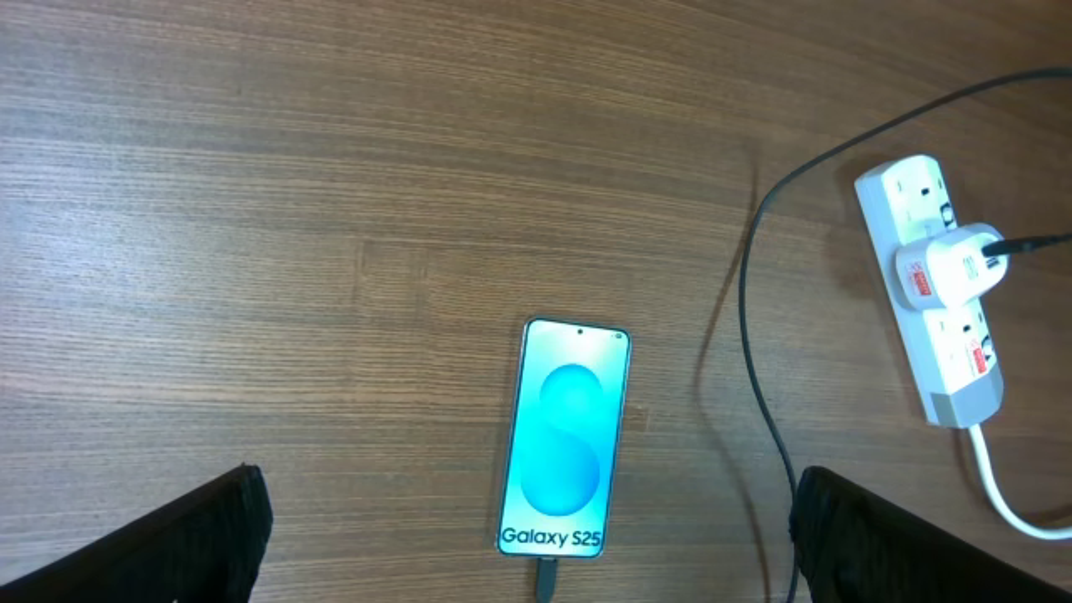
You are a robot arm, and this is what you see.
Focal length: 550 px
longest extent of the phone at (575, 354): 6 inches
the phone at (575, 354)_width: 3 inches
